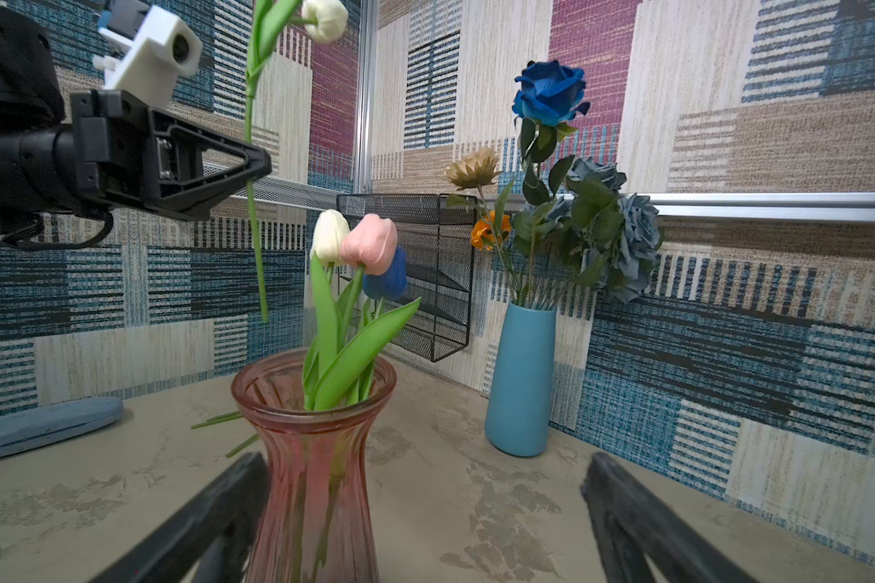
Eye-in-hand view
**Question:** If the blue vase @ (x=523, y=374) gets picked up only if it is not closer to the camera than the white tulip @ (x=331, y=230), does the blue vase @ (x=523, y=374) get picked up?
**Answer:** yes

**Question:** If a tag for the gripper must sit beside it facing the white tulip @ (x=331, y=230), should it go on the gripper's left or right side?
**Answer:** left

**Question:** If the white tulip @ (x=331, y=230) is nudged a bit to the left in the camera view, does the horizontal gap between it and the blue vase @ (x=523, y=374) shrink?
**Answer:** no

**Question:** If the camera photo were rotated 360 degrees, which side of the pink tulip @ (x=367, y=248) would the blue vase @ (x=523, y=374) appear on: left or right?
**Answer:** right

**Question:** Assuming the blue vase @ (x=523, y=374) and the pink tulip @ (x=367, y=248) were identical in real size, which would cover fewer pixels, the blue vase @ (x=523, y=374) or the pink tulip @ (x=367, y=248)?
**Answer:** the blue vase

